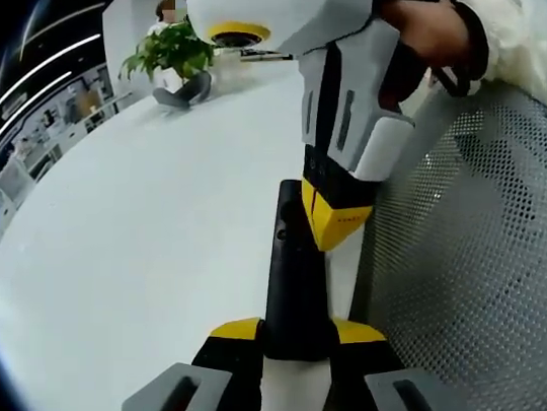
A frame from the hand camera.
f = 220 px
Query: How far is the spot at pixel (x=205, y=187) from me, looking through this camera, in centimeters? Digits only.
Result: 23.5
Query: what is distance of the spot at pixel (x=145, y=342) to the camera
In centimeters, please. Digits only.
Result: 11.4
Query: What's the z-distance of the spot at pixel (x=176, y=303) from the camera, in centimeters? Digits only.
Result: 13.8
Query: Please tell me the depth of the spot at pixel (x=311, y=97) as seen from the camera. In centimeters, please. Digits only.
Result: 11.1
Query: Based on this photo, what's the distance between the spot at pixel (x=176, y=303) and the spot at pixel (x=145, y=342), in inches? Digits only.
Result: 1.7
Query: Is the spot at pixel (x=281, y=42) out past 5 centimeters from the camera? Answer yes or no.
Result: yes
